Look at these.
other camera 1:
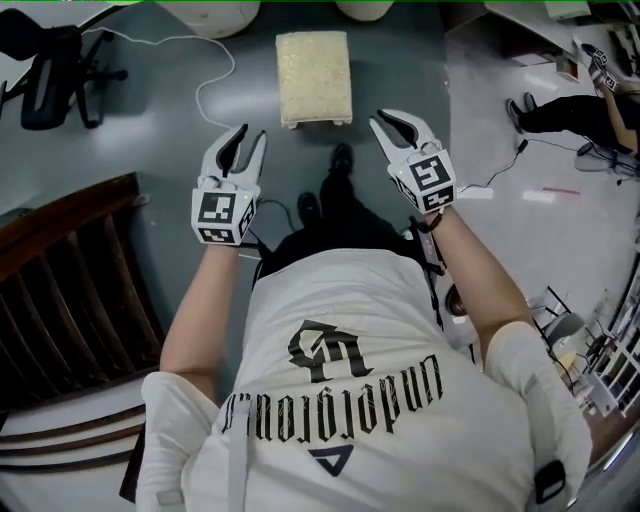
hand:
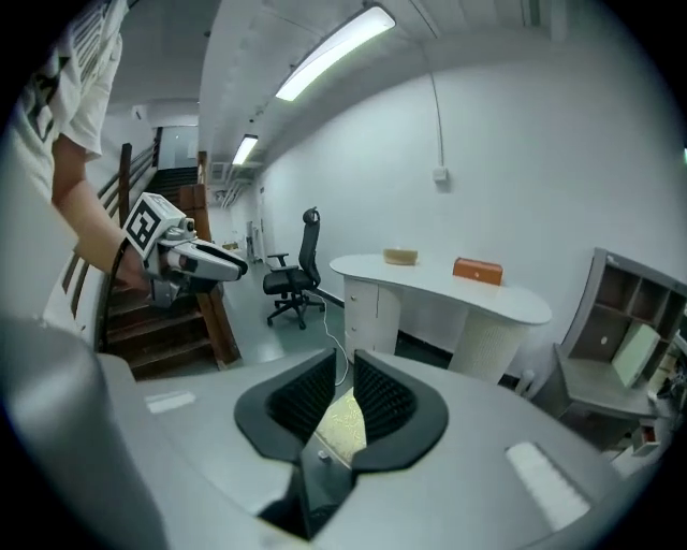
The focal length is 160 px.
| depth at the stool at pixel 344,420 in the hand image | 17 inches |
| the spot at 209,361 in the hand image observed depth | 39 inches |
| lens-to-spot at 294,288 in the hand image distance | 57 inches |
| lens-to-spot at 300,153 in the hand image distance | 76 inches |
